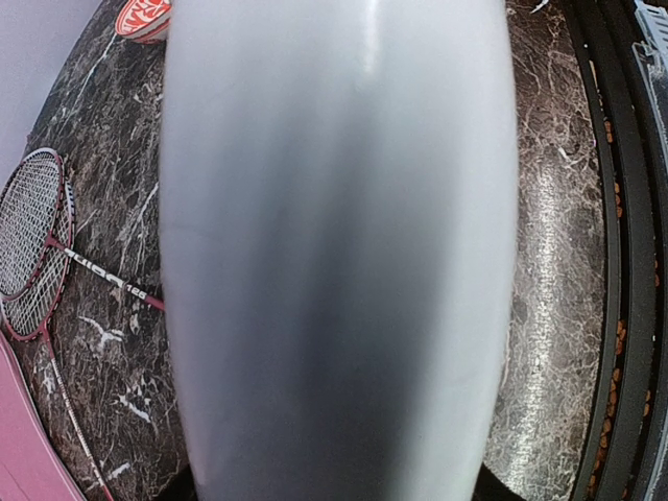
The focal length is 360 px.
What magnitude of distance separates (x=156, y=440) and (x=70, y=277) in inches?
7.41

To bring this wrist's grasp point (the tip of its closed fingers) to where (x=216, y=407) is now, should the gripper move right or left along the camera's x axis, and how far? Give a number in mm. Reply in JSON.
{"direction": "left", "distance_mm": 20}

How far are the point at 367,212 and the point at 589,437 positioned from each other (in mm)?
215

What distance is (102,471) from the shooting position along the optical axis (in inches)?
9.41

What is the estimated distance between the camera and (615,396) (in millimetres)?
152

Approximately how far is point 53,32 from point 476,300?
748 millimetres

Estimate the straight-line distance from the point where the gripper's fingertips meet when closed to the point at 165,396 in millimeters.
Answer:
196

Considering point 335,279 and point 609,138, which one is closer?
point 335,279

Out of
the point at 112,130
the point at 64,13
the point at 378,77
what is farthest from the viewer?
the point at 64,13

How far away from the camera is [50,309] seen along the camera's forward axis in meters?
0.29

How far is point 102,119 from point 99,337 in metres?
0.25

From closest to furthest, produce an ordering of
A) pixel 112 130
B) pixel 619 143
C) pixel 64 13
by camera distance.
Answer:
pixel 619 143
pixel 112 130
pixel 64 13

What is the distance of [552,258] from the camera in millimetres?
182

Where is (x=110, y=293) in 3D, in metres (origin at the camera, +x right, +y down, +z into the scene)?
(-0.189, 0.037, 0.275)

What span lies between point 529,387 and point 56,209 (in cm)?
44.6

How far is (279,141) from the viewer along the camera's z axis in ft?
0.15

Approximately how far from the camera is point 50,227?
0.32 m

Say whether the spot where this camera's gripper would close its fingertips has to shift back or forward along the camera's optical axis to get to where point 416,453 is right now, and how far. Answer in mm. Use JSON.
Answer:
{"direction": "back", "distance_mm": 43}

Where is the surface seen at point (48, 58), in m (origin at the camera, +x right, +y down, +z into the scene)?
(-0.488, -0.340, 0.435)

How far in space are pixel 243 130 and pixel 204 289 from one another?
2.3cm

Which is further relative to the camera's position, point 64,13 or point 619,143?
point 64,13

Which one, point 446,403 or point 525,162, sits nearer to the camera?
point 446,403

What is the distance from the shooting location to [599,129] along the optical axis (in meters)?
0.19

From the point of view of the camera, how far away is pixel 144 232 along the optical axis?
27.7 centimetres

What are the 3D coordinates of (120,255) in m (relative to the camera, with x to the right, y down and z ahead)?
(-0.180, 0.003, 0.280)

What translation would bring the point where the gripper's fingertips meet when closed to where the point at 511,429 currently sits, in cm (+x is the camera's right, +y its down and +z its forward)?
(10.4, 4.7, 7.5)

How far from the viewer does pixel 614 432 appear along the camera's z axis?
0.15 m
